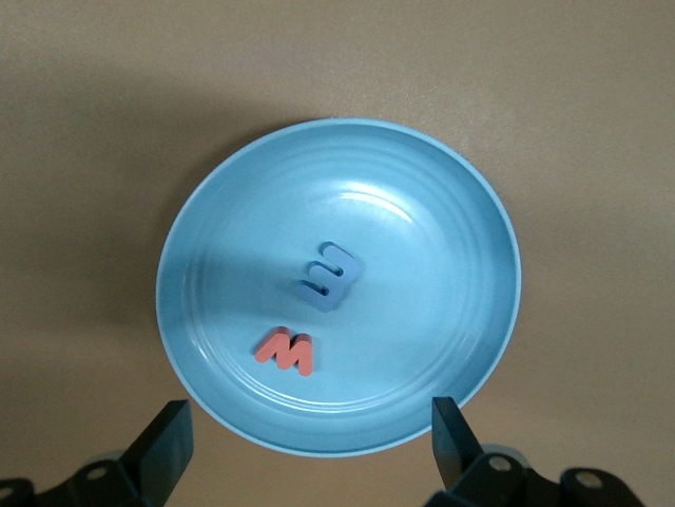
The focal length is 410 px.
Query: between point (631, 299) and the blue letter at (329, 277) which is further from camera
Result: point (631, 299)
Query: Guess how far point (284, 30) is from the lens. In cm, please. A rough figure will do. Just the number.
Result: 20
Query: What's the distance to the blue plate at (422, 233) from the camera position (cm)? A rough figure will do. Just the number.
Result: 23
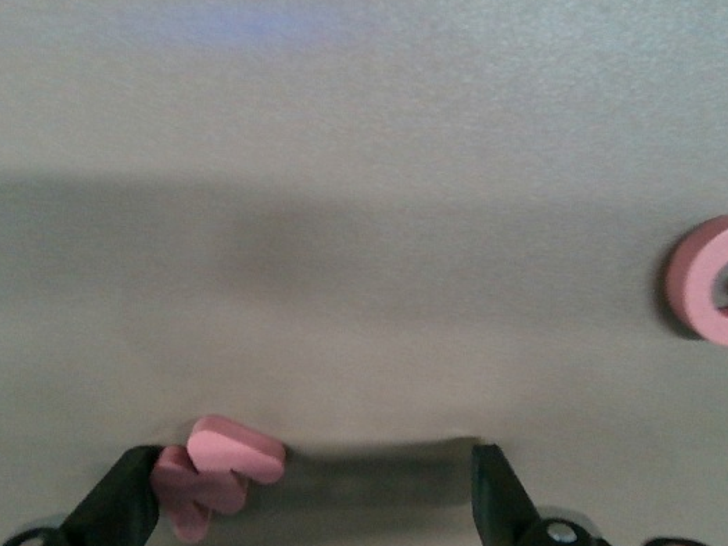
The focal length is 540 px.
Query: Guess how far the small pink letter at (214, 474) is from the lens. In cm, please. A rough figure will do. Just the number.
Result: 14
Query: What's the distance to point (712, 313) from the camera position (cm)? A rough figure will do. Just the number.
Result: 14
